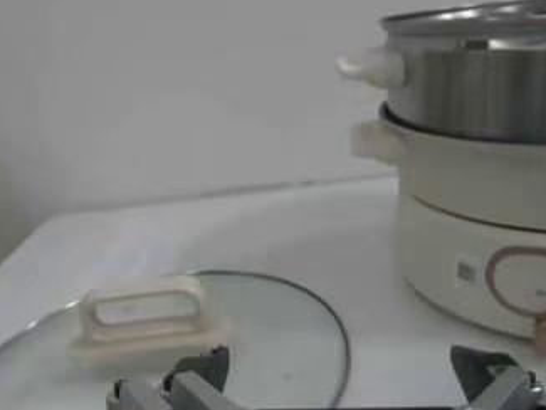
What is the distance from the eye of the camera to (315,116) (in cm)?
73.9

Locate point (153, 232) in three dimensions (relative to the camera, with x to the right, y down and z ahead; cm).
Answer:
(-14.1, 3.4, 67.1)

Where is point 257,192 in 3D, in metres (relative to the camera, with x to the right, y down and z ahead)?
(-0.019, -0.017, 0.759)

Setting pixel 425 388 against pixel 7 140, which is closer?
pixel 425 388

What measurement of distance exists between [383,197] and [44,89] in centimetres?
45.3

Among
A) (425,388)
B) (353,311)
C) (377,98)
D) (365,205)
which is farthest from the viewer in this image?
(377,98)

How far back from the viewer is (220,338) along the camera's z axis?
393 mm

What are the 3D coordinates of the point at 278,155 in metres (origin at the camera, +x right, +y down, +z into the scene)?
(0.008, -0.067, 0.757)

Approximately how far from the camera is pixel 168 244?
2.073 ft

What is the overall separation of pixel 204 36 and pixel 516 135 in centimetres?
47.7

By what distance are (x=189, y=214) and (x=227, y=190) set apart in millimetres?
81

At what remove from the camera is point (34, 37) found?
0.71 meters

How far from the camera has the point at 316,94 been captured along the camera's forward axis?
2.393 ft

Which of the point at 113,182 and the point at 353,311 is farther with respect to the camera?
the point at 113,182

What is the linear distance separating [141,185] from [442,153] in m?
0.50

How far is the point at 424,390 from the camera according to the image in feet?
1.15

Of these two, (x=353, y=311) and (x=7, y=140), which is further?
(x=7, y=140)

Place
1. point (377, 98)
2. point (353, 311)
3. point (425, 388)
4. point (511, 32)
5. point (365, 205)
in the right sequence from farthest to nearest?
point (377, 98)
point (365, 205)
point (353, 311)
point (425, 388)
point (511, 32)

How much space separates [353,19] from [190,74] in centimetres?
21.8

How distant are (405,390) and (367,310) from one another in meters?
0.10

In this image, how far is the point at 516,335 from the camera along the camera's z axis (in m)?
0.37

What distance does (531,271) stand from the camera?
0.35m

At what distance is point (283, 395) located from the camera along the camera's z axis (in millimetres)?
363
